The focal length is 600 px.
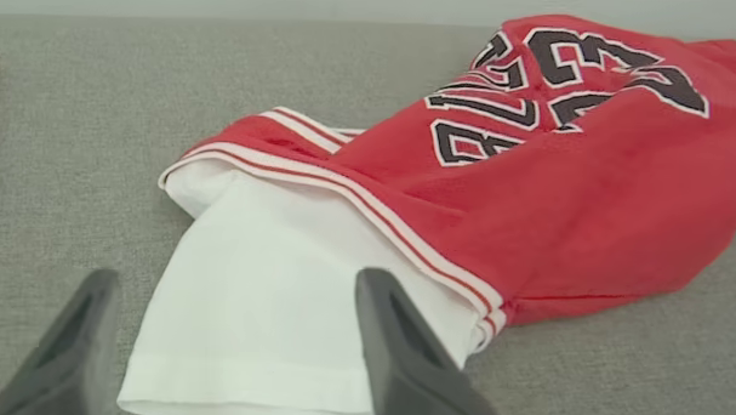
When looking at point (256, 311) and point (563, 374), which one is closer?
point (256, 311)

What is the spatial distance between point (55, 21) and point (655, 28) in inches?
25.45

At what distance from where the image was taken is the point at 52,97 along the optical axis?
0.926 ft

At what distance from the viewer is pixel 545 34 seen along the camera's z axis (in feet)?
1.171

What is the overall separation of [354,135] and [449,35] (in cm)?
17.3

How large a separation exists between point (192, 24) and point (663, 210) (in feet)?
0.947

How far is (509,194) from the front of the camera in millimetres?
262

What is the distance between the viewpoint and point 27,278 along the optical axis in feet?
0.678

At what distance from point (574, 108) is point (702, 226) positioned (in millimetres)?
80

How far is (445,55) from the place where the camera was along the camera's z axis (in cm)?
41.4

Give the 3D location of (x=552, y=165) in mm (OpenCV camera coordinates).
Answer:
(75, -17, 270)

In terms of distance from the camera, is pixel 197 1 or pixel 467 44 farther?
pixel 197 1

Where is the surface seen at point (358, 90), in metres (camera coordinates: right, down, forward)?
(-0.007, -0.068, 0.350)

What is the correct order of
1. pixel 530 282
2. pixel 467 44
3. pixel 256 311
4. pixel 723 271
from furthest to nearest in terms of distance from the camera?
pixel 467 44
pixel 723 271
pixel 530 282
pixel 256 311

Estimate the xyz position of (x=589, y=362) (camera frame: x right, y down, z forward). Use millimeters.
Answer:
(87, 62, 259)

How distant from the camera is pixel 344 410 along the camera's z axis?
0.668ft

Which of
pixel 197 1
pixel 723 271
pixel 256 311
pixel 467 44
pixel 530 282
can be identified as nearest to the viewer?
pixel 256 311

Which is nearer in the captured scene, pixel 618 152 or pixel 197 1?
pixel 618 152

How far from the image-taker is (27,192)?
235 mm

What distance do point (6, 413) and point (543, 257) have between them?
0.218 m

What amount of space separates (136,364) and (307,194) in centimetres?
9.1

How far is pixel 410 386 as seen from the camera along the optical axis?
79 millimetres

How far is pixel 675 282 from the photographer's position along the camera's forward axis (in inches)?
11.23
